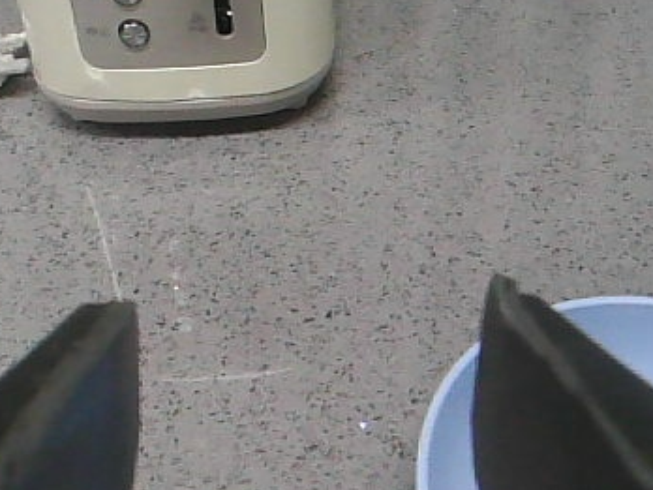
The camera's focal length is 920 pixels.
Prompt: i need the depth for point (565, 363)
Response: The camera sees point (565, 363) at a depth of 9.7 cm.

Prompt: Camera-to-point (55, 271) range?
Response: The estimated depth of point (55, 271) from the camera is 38.4 cm.

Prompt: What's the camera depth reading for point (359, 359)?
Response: Relative to the camera, point (359, 359) sits at a depth of 34.7 cm.

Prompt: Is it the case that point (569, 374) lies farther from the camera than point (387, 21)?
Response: no

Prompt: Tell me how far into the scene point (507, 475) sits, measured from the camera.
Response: In camera coordinates, point (507, 475) has a depth of 10.9 cm.

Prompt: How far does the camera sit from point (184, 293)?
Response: Relative to the camera, point (184, 293) sits at a depth of 37.2 cm.

